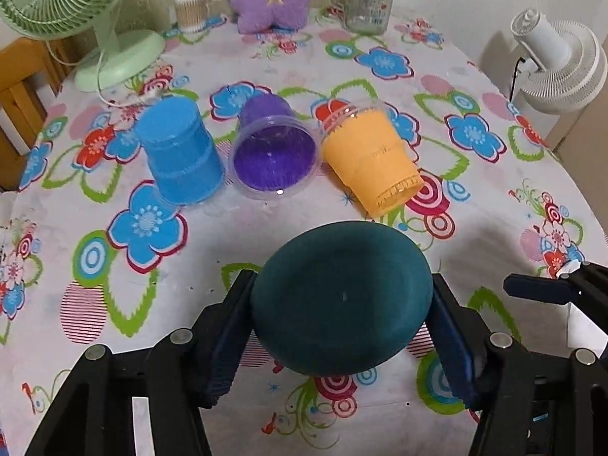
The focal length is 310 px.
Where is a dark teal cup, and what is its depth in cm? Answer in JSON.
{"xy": [341, 300], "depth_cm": 9.4}
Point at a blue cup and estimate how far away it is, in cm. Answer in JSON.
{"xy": [180, 150], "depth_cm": 21.3}
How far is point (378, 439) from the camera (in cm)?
16.6
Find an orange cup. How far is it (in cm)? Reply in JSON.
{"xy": [370, 158], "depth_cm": 23.9}
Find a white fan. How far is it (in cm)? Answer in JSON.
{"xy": [560, 64], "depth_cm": 58.1}
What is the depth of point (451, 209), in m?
0.285
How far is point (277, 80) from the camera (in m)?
0.379
